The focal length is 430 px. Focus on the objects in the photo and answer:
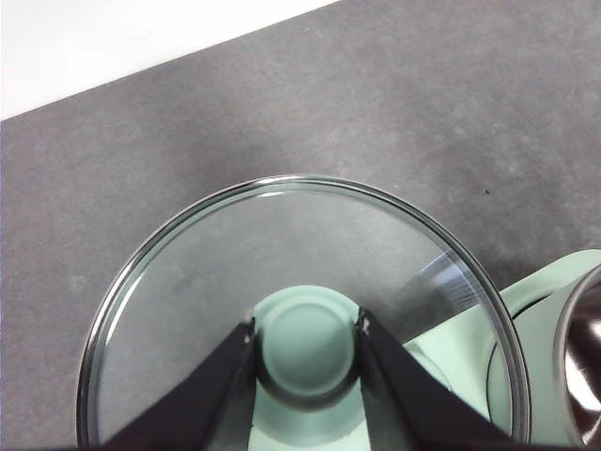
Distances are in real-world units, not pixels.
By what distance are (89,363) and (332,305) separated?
0.092 meters

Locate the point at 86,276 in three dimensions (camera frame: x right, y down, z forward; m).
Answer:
(-0.186, 0.043, 0.361)

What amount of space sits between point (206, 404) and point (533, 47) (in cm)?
54.2

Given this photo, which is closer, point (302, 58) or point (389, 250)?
point (389, 250)

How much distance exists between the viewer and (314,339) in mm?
110

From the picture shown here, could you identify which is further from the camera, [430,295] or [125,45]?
[125,45]

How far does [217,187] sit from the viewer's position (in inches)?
15.79

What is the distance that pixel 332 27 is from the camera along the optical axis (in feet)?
1.613

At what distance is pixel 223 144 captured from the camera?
42.1 centimetres

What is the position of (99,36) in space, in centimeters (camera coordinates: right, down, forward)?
(-19.3, -17.5, 39.6)

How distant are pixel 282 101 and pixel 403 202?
30.3 cm

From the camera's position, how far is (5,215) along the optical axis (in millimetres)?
383

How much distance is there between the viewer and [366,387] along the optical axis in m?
0.092

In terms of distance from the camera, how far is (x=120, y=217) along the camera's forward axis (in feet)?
1.263

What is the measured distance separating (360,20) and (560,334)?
41.5cm

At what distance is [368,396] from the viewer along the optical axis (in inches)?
3.56

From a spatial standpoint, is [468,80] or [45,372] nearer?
[45,372]
